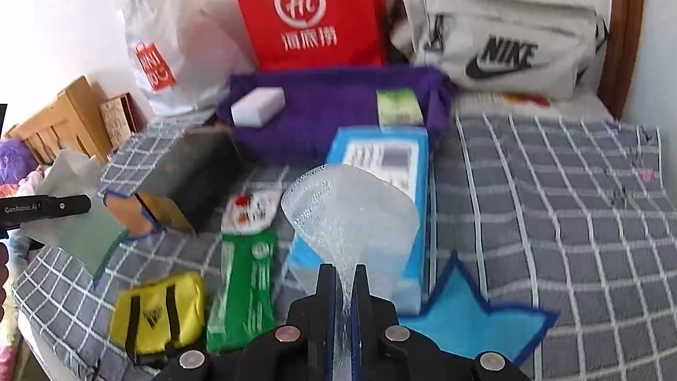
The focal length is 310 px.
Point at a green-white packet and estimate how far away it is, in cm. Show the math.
Location: (399, 107)
Opposite edges: (377, 108), (419, 107)
Size in the image = √((419 - 377)² + (108 - 107)²) = 42 px
True size ≈ 5.2 cm
Depth = focal length · true size / size in the image = 310 · 5.2 / 42 = 38.4 cm
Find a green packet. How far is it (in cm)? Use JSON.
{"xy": [244, 284], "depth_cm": 23.9}
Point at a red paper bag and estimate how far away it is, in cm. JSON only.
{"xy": [310, 6], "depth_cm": 41.2}
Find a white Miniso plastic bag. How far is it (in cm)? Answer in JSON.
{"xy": [161, 41], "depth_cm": 40.0}
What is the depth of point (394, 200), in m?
0.145
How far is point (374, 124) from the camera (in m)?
0.391
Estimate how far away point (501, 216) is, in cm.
25.8
